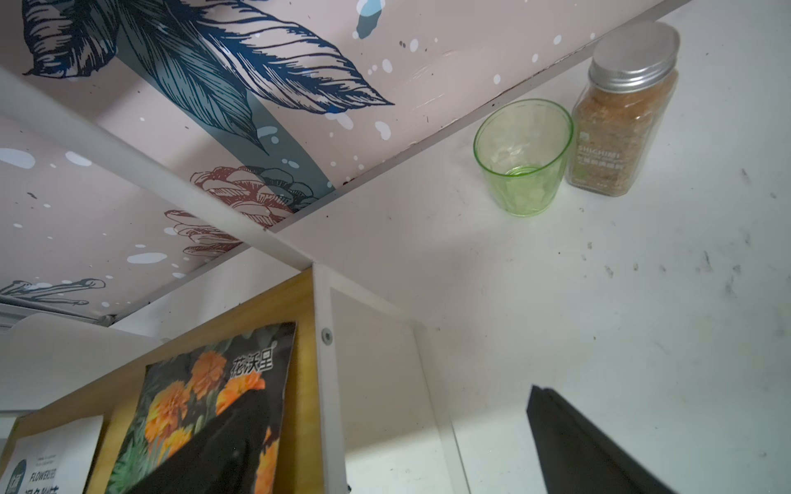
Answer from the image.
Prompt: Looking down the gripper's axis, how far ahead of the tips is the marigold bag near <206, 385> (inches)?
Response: Approx. 1.1 inches.

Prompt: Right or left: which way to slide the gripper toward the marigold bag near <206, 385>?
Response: It's left for the marigold bag near <206, 385>.

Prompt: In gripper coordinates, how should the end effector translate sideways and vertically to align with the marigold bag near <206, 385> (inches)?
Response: Go 3.6 inches to the left and 1.1 inches down.

